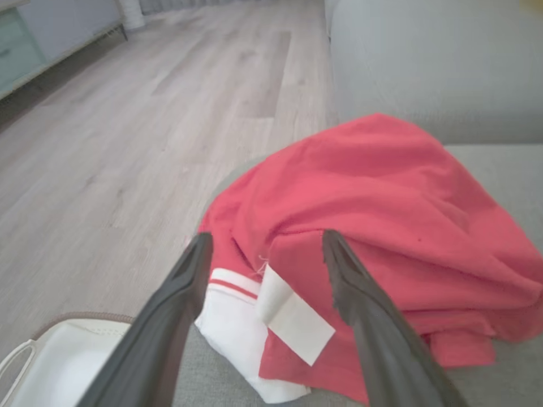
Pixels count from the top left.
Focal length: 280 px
From the viewpoint of this photo, the point at (99, 46) is 244 cm away.
The straight-line distance between the point at (35, 380) and the point at (263, 187) is 55 cm.
The segment joining the point at (99, 46) and the point at (377, 309) has a length of 319 cm.
Given the point at (35, 380) and the point at (356, 278), the farther one from the lens is the point at (35, 380).
